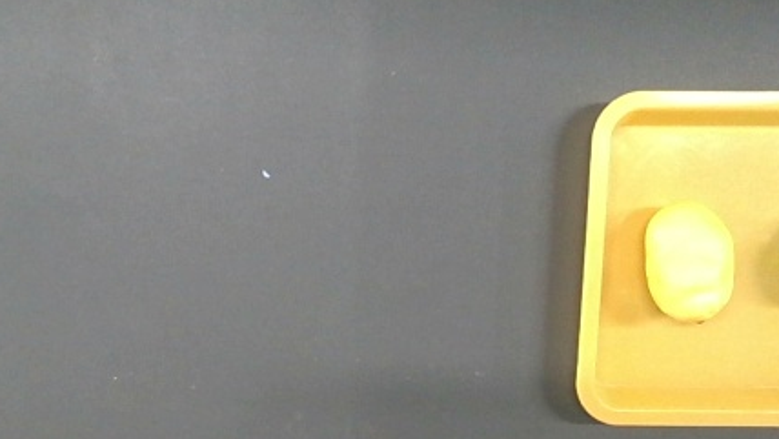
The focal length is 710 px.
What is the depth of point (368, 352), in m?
0.598
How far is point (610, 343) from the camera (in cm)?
58.8
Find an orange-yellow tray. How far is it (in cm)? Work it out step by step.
Pixel: (774, 159)
Edge pixels: (720, 425), (723, 94)
Size in the image = √((723 − 720)² + (425 − 94)²) = 331 px
Actual size ≈ 26.4 cm
Distance from the camera = focal length × actual size / size in the image = 710 × 26.4 / 331 = 56.6 cm
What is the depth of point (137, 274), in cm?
59.3
